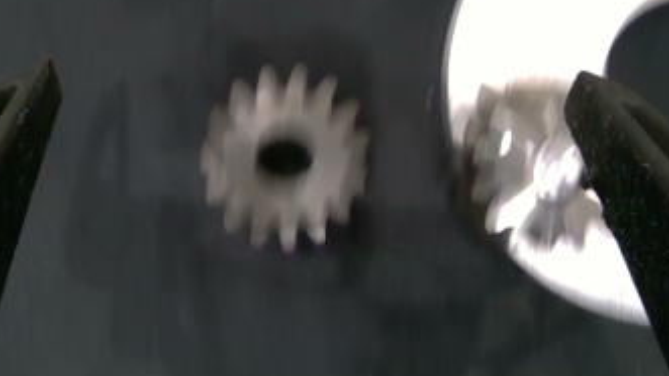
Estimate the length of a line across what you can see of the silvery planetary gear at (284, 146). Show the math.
Actual size ≈ 4.1 cm
Edge pixels: (284, 85), (284, 247)
Size in the image = 247 − 85 = 162 px
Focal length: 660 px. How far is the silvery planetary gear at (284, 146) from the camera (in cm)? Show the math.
Distance = focal length × actual size / size in the image = 660 × 4.1 / 162 = 16.7 cm
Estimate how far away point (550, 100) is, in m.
0.18
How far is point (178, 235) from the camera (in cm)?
19.2
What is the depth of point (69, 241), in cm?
19.2
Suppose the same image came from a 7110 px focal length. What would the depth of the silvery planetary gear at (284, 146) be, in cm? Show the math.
Distance = focal length × actual size / size in the image = 7110 × 4.1 / 162 = 179.9 cm
